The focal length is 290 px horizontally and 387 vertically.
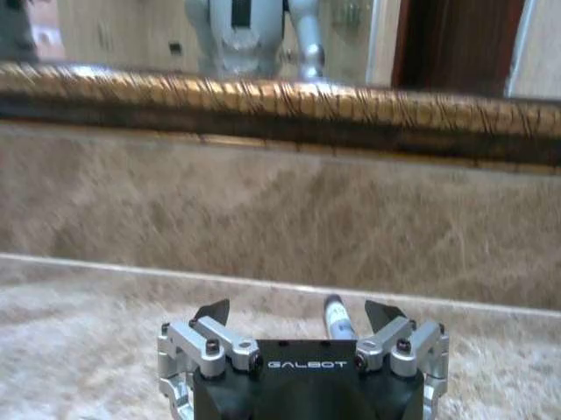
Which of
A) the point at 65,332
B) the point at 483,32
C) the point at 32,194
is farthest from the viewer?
the point at 483,32

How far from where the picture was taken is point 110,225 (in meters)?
0.347

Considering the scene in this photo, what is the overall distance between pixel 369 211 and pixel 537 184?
0.588ft

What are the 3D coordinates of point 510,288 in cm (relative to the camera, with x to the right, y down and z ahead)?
(26.8, 6.5, 33.5)

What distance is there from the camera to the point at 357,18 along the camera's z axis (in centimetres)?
226.2

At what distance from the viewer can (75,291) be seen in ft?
1.041

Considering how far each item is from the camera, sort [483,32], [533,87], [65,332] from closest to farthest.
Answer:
[65,332]
[533,87]
[483,32]

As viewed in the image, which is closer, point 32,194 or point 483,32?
point 32,194

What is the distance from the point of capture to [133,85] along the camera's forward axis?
297 millimetres

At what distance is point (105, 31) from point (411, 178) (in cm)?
230.8

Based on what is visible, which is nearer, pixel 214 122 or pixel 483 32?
pixel 214 122

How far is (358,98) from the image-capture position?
0.938 ft

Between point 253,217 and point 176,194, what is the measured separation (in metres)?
0.092

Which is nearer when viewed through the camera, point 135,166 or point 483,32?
point 135,166

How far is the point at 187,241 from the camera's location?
0.346 m

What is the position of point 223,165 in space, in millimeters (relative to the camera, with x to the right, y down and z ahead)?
(-66, -41, 322)

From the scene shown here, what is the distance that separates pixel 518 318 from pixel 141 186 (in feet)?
1.467

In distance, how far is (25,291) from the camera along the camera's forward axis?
0.312 m

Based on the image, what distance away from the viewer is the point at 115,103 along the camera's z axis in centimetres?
30.5

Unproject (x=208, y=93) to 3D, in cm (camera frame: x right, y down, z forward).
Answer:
(-7.6, -9.4, 29.3)

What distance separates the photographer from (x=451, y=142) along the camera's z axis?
29.8 cm

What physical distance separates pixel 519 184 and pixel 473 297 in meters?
0.108

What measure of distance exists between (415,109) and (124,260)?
1.175ft
